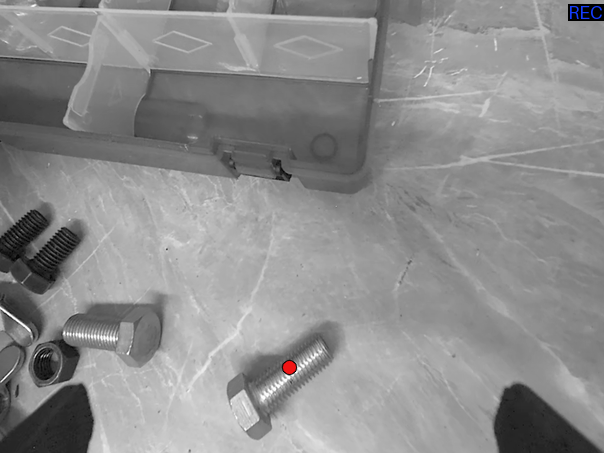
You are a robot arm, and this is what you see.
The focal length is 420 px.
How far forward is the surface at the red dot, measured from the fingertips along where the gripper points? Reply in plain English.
2.9 in or so.

